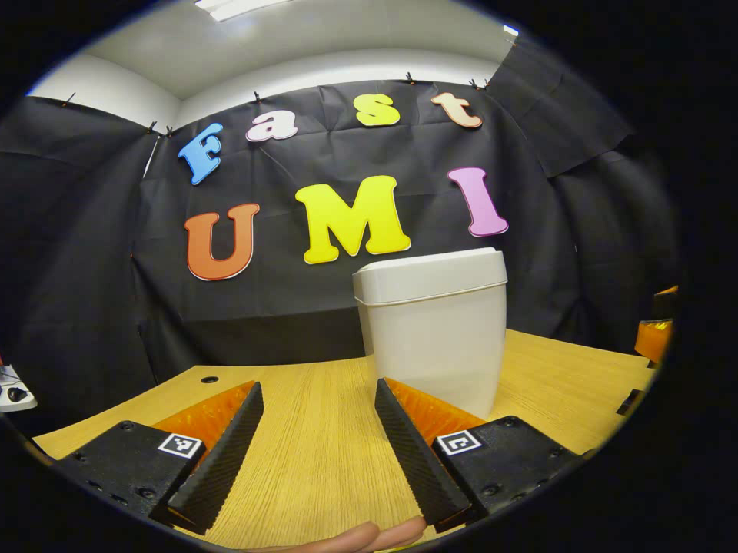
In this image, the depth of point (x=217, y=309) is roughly 0.668 metres.
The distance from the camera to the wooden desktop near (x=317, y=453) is 0.239 metres.
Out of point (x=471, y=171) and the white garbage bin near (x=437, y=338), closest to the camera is the white garbage bin near (x=437, y=338).
